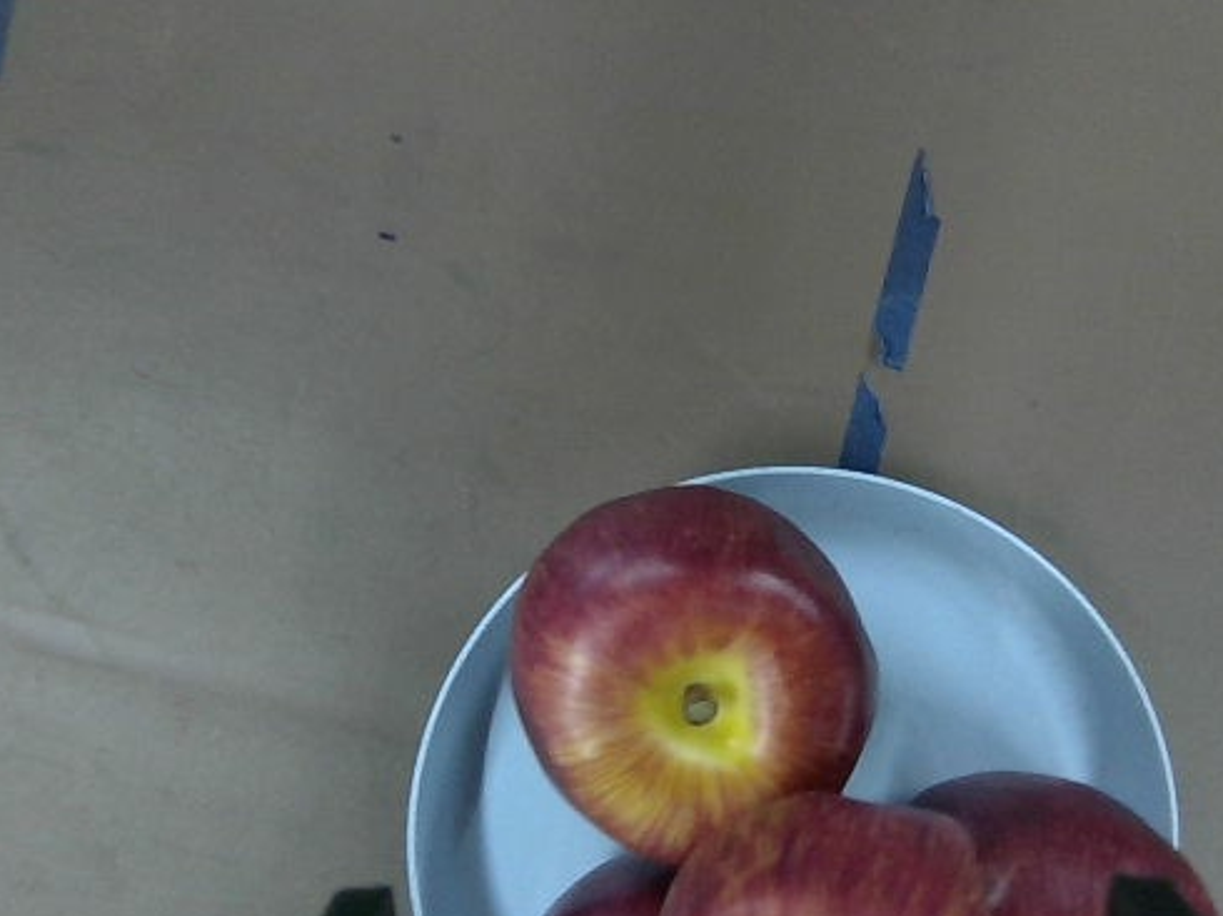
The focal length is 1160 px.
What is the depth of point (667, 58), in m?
0.29
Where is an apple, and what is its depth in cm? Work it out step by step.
Pixel: (690, 647)
Opposite edges: (527, 733), (845, 589)
Span in the image = sqrt((845 - 527)^2 + (733 - 589)^2) = 349 px
Real span ≈ 6.9 cm
Depth = focal length * real span / span in the image = 1160 * 6.9 / 349 = 22.9 cm
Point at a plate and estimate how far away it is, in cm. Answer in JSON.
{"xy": [1007, 677], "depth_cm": 28.9}
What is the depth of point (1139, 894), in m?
0.14
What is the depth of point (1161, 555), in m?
0.29
